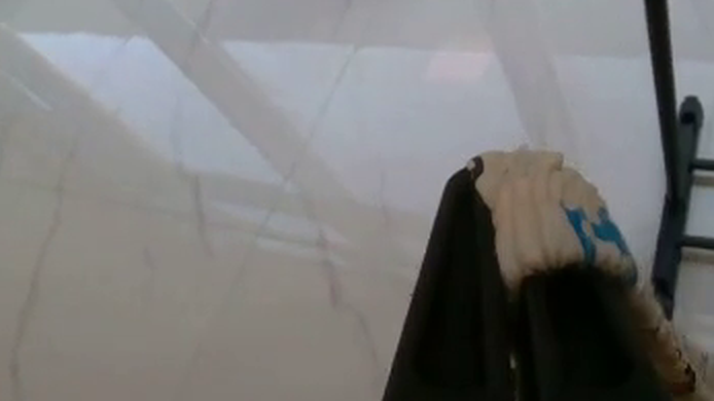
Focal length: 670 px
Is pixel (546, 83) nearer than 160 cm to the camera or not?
Yes
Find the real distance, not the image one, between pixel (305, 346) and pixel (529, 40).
42.5 cm
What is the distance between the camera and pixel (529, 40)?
76.2 cm
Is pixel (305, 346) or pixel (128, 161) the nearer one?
Pixel (305, 346)
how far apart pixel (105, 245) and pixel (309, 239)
28.4 cm
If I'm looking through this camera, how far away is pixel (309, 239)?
74.2 cm
